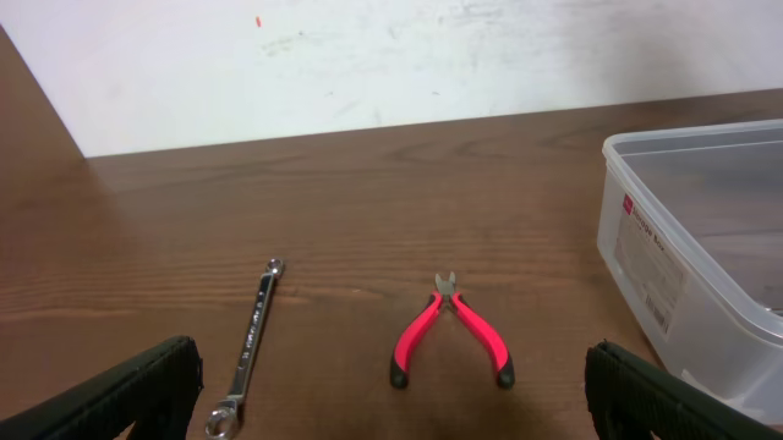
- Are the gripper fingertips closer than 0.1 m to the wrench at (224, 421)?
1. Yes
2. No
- 2
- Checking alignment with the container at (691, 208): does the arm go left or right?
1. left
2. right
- 2
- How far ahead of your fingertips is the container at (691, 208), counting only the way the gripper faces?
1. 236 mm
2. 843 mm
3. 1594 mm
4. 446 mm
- 1
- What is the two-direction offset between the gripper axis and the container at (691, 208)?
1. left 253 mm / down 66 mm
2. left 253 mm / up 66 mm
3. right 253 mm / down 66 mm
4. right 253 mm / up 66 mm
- 3
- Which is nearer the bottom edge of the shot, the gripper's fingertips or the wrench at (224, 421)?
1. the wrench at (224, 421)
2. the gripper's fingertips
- 1
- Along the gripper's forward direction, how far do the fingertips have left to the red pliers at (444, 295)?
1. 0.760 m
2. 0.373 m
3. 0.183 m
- 3
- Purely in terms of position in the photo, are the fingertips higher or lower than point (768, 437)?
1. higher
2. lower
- 1
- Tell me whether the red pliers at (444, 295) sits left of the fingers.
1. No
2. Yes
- 1
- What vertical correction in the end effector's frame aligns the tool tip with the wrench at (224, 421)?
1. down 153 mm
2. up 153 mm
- 1
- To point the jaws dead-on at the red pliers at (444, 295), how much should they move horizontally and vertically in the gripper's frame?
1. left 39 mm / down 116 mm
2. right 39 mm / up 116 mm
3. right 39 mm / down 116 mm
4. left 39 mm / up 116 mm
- 3
